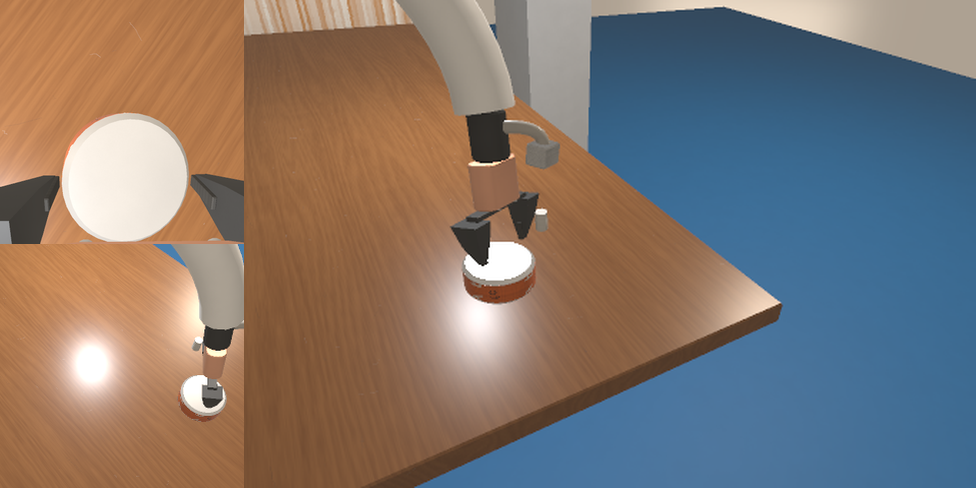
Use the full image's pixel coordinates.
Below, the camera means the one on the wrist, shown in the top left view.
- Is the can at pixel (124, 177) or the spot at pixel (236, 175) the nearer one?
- The can at pixel (124, 177) sits closer.
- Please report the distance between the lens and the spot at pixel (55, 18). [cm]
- Estimated at 14.0 cm.
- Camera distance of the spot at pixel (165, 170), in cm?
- Estimated at 12.8 cm.
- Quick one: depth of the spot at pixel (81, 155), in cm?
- Maybe 11.3 cm.
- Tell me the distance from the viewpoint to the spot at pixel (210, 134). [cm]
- Around 17.7 cm.
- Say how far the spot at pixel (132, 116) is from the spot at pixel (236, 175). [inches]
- Best guess: 4.9 in.
